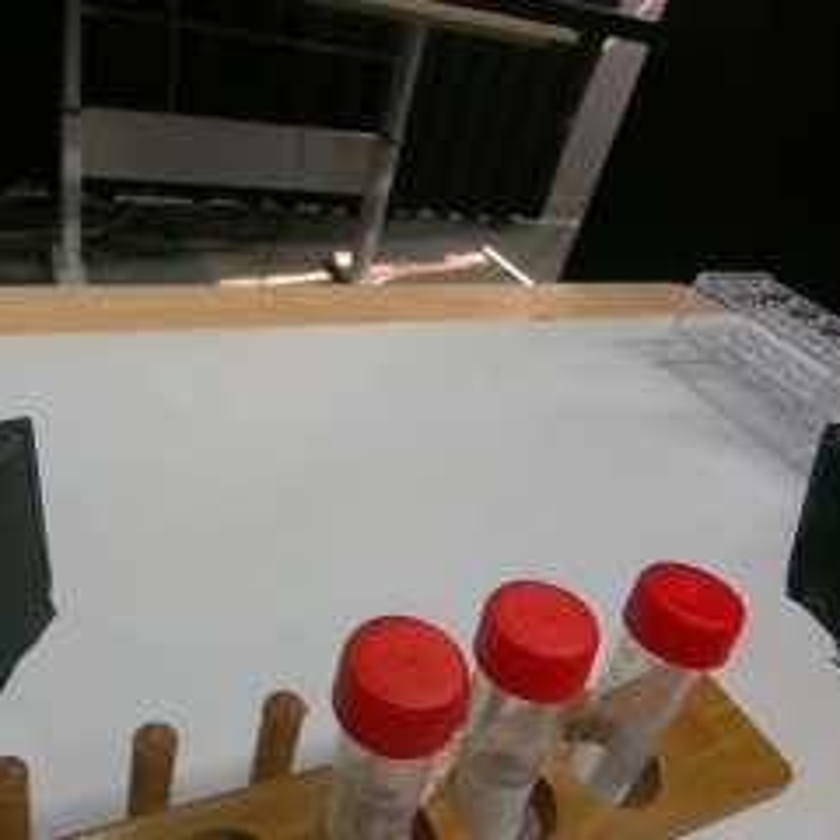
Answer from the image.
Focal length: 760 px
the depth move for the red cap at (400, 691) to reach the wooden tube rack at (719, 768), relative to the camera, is farther
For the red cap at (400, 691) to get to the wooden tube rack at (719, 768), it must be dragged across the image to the right.
